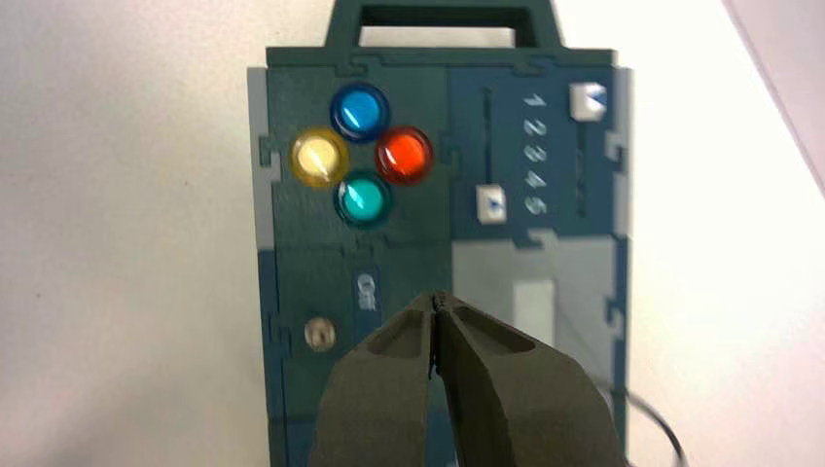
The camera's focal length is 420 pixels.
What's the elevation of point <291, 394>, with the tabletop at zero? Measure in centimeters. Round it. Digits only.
9
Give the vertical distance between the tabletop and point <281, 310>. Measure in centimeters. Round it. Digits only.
9
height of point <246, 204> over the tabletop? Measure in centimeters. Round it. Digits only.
0
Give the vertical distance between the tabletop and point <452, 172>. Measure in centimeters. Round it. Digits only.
9
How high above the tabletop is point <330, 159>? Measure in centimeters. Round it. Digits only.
9
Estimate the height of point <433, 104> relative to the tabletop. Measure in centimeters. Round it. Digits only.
9
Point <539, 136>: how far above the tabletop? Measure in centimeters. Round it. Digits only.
9
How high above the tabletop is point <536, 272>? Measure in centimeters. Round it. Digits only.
9
